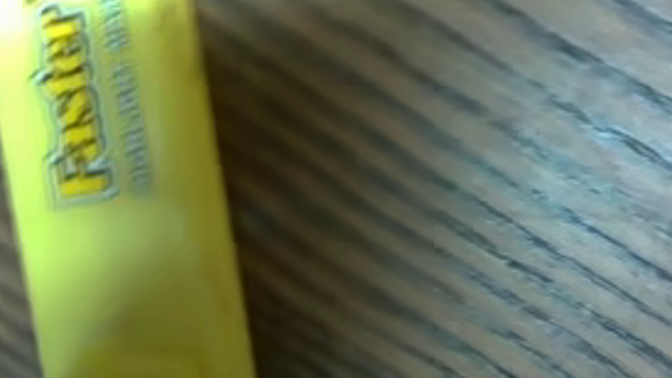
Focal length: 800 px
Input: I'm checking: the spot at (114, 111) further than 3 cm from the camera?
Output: yes
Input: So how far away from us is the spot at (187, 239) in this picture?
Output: about 8.4 cm
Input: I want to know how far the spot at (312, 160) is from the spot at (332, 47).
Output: about 1.4 cm
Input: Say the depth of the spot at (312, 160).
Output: about 10.0 cm
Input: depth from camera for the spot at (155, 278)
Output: about 8.4 cm
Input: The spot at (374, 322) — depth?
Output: about 10.0 cm
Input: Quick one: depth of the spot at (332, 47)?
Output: about 10.0 cm
